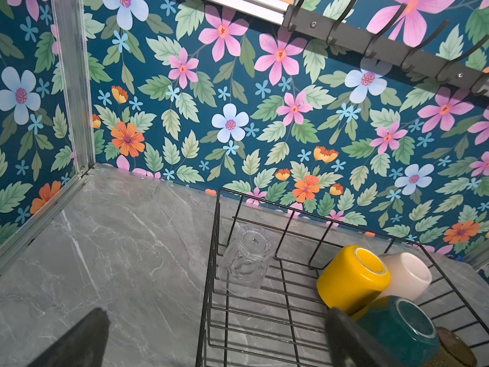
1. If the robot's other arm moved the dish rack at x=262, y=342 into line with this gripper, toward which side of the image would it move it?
left
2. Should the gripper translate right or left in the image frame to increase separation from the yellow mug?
left
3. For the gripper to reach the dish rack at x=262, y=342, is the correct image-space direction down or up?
down
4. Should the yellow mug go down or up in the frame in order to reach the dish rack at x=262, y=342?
down
